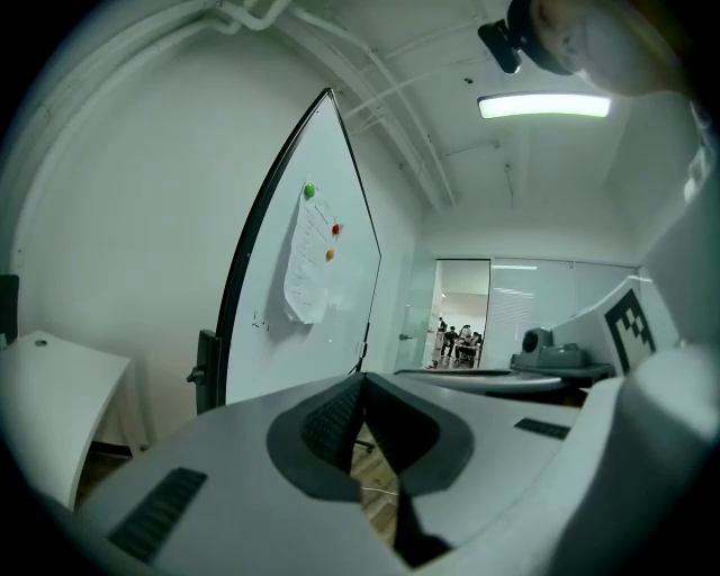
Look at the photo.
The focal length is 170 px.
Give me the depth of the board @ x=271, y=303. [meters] 0.272 m.
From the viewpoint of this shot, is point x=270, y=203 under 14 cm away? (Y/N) N.
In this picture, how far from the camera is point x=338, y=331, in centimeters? 64.0 cm.
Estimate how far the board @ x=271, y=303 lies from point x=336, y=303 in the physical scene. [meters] 0.316 m.
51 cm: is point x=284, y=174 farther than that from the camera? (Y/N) N.
